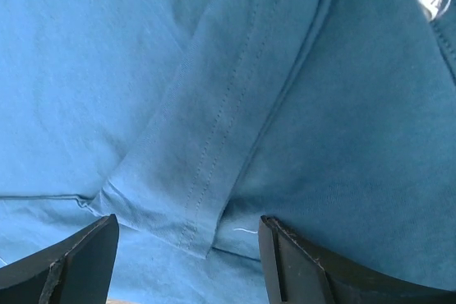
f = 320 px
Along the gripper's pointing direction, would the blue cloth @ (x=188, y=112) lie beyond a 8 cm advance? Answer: No.
